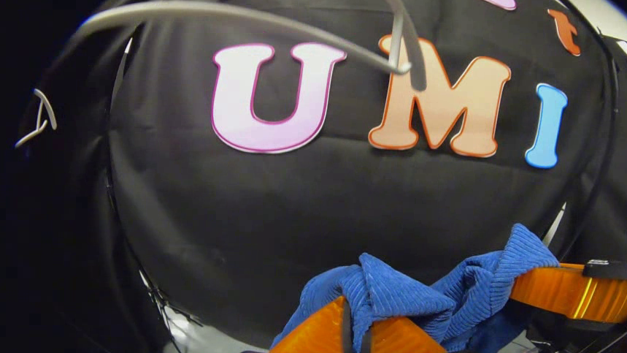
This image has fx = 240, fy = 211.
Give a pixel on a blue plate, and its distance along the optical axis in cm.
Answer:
Blue plate not visible
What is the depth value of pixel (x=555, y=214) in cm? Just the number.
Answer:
42.6
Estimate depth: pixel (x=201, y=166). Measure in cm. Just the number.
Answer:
52.4
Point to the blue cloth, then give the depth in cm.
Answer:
(x=400, y=289), 10.5 cm
